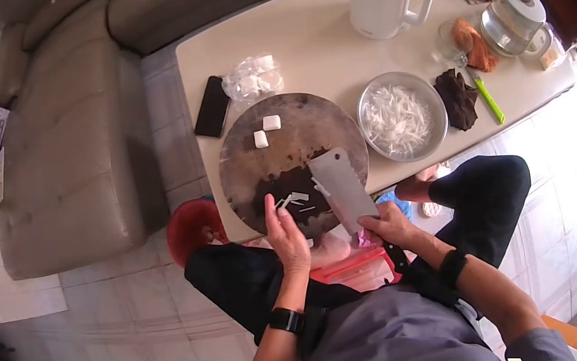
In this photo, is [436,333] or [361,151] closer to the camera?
[436,333]

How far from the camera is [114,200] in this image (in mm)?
768

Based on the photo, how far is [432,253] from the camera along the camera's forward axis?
16.01 inches

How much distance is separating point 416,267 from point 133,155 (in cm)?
102.0

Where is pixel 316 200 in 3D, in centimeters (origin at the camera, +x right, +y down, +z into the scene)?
(5.6, 4.0, 56.4)

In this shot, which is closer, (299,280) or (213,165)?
(299,280)

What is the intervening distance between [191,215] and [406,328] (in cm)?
79.7

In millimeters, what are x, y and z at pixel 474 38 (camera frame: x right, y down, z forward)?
(487, -352, 540)

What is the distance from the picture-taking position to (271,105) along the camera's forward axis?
0.61 metres

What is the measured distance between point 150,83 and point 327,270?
3.917 ft

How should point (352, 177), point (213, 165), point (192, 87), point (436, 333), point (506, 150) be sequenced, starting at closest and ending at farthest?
point (436, 333) → point (352, 177) → point (213, 165) → point (192, 87) → point (506, 150)

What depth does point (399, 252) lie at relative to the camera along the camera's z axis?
487 millimetres

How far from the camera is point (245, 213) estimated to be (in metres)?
0.58

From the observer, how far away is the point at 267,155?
23.35 inches

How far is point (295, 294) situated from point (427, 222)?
772 mm

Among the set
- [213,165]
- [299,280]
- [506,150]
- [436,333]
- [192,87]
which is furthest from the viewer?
[506,150]

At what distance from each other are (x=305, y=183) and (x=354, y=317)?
0.29 meters

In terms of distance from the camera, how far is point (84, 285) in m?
1.21

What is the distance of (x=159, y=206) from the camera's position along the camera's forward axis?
40.47 inches

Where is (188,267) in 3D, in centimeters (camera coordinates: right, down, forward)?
(-23.3, 20.8, 61.5)

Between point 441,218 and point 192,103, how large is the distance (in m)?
0.97

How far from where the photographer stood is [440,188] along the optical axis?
64.1 cm
